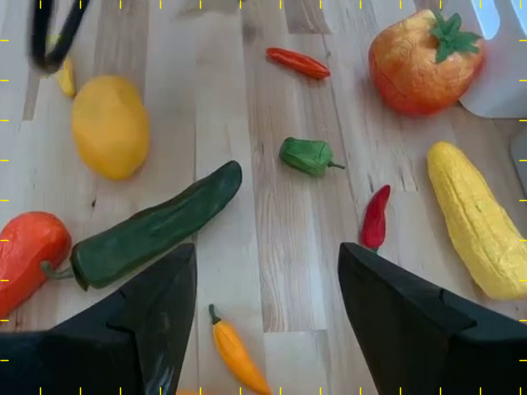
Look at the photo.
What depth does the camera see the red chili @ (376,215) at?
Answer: Around 26.3 cm.
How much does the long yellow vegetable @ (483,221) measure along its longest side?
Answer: Probably 11.4 cm.
